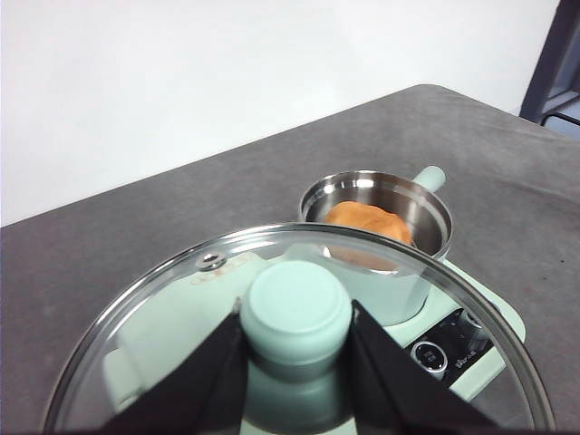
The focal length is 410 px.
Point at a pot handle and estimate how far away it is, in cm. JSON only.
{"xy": [431, 178], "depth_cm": 51.2}
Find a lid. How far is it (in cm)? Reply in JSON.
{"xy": [278, 285], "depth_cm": 11.5}
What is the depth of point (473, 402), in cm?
41.8
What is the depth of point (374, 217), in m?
0.442
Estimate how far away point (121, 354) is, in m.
0.158
